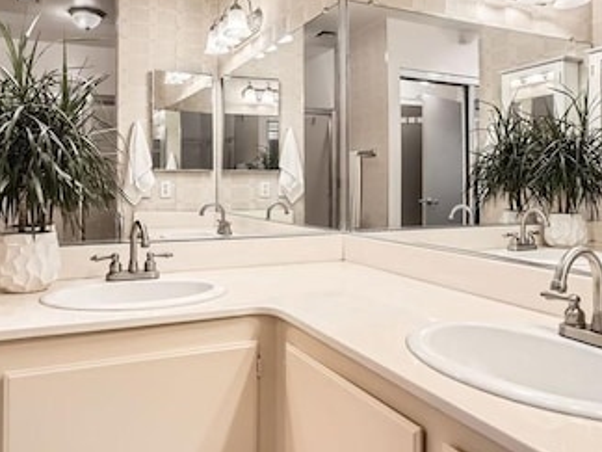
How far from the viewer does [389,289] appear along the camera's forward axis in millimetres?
1630

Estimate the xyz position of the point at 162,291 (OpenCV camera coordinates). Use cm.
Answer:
(-45, 20, 169)

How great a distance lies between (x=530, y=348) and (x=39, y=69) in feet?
5.06

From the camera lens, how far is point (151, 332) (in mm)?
1296

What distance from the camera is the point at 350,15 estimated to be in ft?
7.16

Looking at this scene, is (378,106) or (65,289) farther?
(378,106)

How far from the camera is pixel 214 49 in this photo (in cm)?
196

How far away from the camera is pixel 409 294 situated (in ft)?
5.10

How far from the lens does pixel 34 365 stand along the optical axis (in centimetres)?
118

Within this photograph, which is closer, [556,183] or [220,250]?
[556,183]

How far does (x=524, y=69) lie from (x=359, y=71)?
31.7 inches

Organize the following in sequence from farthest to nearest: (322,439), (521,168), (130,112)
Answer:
1. (130,112)
2. (521,168)
3. (322,439)

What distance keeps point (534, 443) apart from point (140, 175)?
4.93 feet

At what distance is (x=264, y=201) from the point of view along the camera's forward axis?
84.2 inches

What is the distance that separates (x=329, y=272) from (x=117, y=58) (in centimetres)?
108

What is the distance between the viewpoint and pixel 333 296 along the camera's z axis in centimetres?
151

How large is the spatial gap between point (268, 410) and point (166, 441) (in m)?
0.27

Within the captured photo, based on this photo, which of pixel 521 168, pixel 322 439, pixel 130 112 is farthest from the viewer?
pixel 130 112

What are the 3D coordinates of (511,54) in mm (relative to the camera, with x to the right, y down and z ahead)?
(613, -505, 1488)

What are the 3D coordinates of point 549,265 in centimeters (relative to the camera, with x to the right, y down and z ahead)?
(62, 9, 134)

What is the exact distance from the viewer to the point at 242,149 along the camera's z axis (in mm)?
2087

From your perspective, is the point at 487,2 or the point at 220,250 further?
the point at 220,250

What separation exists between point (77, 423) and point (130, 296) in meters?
0.49
